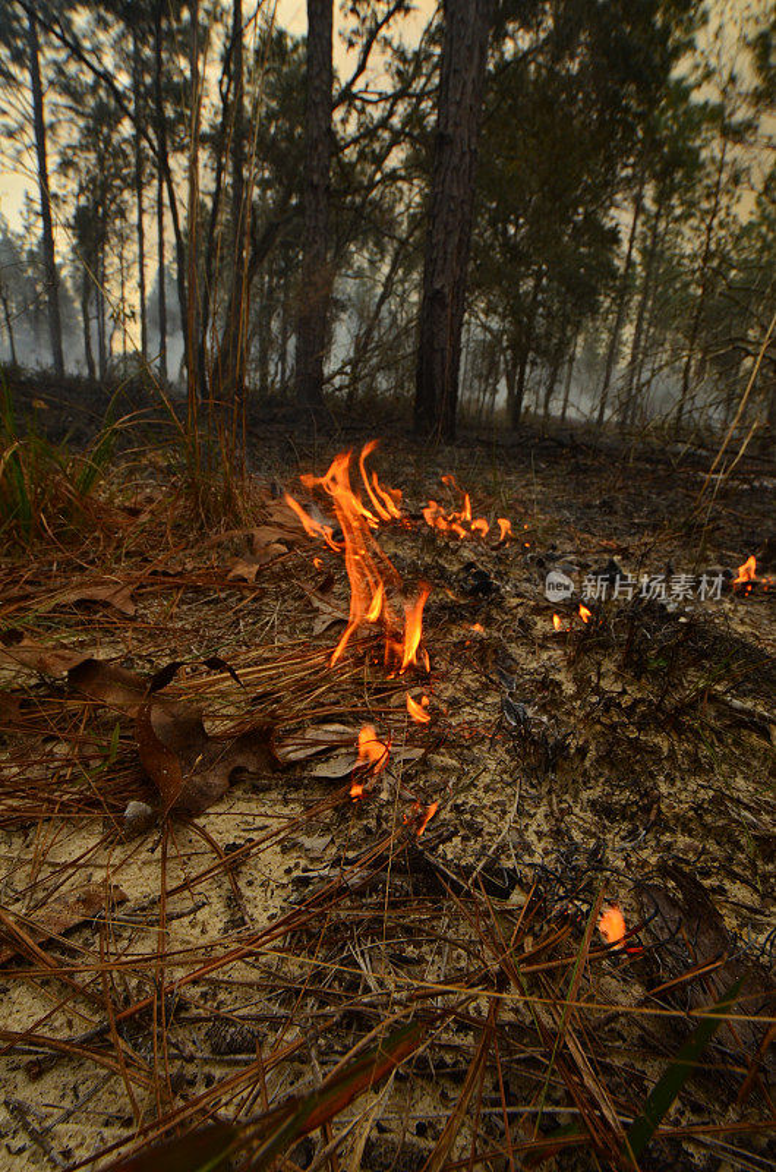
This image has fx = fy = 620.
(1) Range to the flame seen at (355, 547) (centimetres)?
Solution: around 65.3 centimeters
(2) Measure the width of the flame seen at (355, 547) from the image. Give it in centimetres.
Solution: around 7.0 centimeters
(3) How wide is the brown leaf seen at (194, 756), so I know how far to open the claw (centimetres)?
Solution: around 5.6 centimeters
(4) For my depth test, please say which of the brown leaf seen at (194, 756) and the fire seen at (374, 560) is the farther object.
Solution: the fire
